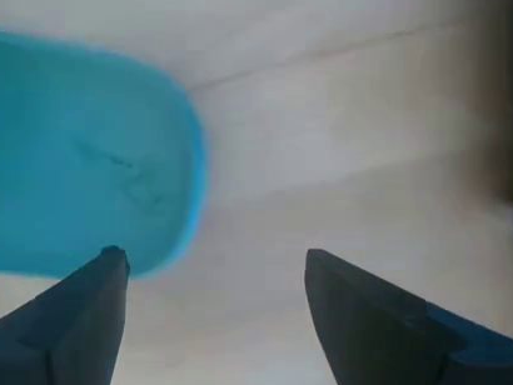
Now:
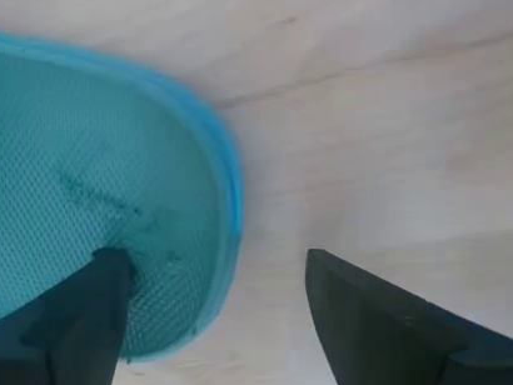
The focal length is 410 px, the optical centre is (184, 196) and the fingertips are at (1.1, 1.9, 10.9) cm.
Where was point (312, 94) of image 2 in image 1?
[247, 81]
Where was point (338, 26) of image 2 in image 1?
[264, 35]
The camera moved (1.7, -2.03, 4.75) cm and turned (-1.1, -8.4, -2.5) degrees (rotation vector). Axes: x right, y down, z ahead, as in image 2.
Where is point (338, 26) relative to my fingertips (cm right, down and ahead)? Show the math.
Match in image 1: (264, 35)
Lens distortion: small
Corrected for the turn = (264, 35) rotated by (1.1, 8.4, 2.5) degrees = (337, 24)
Parallax in y = 24 - 26 = -2 px, too small to triangulate
Depth ≈ 9.7 cm
Right of the camera = (x - centre x) · depth / focal length = (338 - 184) · 9.7 / 410 = 3.6 cm
Down from the camera = (y - centre y) · depth / focal length = (26 - 196) · 9.7 / 410 = -4.0 cm
Offset = (right, down, depth) - fingertips = (3.6, -4.0, 9.7) - (1.1, 1.9, 10.9) = (2.5, -5.9, -1.2) cm
Between the fingers? no
